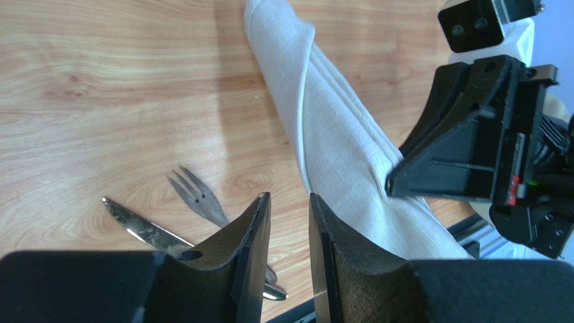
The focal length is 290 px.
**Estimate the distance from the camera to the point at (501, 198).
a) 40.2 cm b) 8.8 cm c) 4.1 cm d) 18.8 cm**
d

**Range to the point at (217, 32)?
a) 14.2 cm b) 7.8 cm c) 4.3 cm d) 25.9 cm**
d

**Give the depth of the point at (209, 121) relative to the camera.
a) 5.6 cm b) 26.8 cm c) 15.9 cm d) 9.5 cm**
b

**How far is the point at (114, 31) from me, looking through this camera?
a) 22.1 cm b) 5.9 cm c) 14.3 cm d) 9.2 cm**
a

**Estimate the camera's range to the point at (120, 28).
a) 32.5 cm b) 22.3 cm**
b

